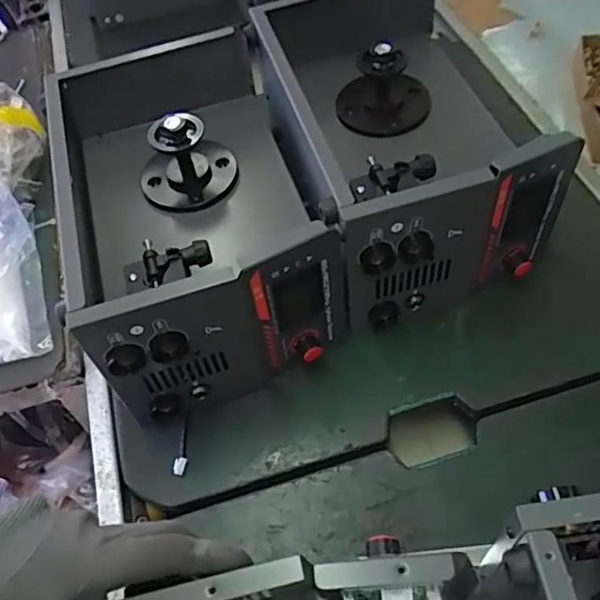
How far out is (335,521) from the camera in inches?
21.23

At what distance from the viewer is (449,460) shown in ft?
1.817

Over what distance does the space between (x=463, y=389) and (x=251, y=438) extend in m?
0.214

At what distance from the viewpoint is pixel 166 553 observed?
351 mm

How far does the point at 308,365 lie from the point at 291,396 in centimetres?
3.7

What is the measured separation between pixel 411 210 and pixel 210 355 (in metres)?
0.218

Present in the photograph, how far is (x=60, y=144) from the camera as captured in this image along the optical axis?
0.599 metres

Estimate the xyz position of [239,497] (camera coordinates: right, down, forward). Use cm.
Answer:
(-5.6, 18.3, 55.9)

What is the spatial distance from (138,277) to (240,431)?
18.0cm

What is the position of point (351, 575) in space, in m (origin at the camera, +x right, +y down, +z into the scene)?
(0.029, 0.157, 0.343)

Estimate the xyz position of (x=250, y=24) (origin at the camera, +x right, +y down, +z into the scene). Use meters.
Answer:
(-0.055, -0.302, 0.675)

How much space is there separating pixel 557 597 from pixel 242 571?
17.6cm

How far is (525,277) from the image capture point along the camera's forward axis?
2.167 feet

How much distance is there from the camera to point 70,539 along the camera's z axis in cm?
34.1

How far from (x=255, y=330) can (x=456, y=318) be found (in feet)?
0.754

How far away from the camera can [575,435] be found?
21.79 inches

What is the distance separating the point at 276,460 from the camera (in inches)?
22.76

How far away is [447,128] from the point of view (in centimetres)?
68.1

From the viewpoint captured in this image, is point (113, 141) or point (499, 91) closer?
point (113, 141)

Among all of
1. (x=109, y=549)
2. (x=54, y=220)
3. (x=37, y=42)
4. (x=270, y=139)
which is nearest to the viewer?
(x=109, y=549)

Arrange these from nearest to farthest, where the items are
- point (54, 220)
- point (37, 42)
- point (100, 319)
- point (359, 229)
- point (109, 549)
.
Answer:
point (109, 549) → point (100, 319) → point (359, 229) → point (54, 220) → point (37, 42)

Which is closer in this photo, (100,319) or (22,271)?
(100,319)

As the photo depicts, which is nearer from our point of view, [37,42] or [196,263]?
[196,263]
